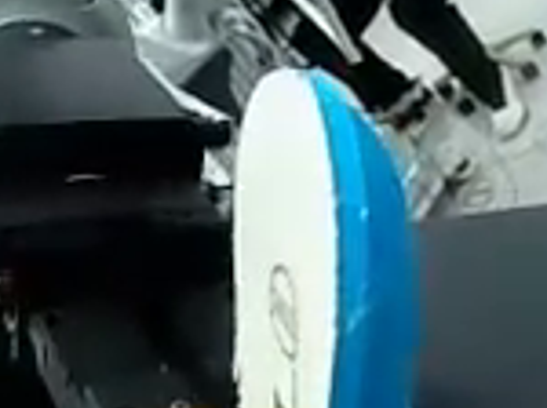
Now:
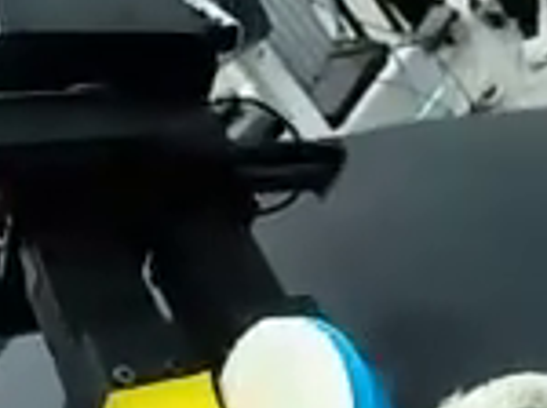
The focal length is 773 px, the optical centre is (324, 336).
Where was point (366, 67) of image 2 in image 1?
hidden
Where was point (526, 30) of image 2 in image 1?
[495, 105]
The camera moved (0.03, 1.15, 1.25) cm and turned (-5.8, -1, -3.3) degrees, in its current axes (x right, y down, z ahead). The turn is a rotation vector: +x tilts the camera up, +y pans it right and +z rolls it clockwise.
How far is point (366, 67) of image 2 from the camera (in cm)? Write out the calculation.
Match in image 1: hidden, so can't triangulate
Depth ≈ 175.4 cm
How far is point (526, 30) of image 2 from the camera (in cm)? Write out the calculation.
Match in image 1: (495, 105)
Lens distortion: too large to triangulate
Depth ≈ 207.2 cm
